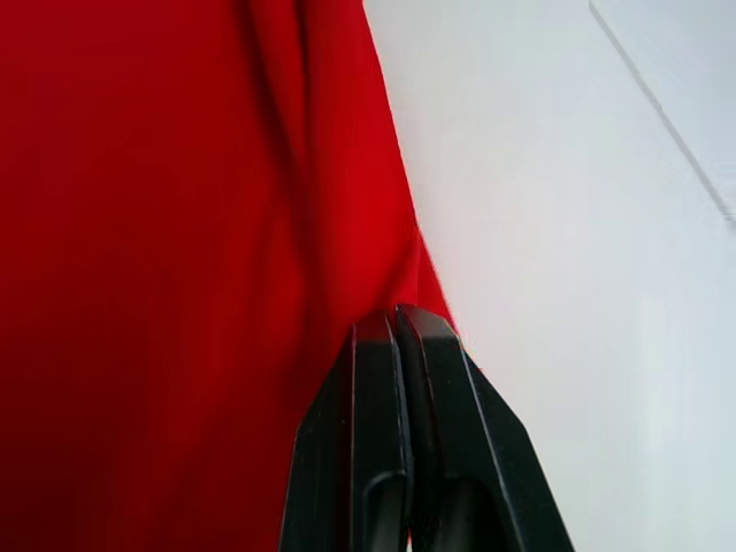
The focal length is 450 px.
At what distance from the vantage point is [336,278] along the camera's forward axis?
0.329ft

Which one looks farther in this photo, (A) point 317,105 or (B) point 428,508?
(A) point 317,105

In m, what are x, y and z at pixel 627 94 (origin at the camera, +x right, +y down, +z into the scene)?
(0.143, -0.098, 0.246)

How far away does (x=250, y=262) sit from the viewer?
0.109 metres

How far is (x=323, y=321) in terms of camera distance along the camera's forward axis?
0.098 metres

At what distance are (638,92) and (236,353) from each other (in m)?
0.267

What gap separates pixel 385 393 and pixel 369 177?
0.061 m

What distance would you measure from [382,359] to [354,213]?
45 mm

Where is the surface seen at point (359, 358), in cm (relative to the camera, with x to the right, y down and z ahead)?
(-0.1, 1.3, 7.0)

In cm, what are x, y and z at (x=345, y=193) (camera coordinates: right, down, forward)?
(-0.6, -1.9, 10.7)

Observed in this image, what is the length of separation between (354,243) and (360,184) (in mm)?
15

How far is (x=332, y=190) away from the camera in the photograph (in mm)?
108

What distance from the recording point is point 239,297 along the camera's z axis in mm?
106

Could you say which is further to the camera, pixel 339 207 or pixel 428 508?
pixel 339 207

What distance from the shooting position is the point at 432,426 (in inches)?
2.40

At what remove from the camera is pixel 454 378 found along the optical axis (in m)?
0.066

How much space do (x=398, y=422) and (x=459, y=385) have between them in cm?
1.1

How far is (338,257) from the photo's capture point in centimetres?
10.2

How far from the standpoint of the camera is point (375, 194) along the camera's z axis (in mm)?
109

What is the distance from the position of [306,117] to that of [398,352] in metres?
0.073

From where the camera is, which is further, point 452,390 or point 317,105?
point 317,105
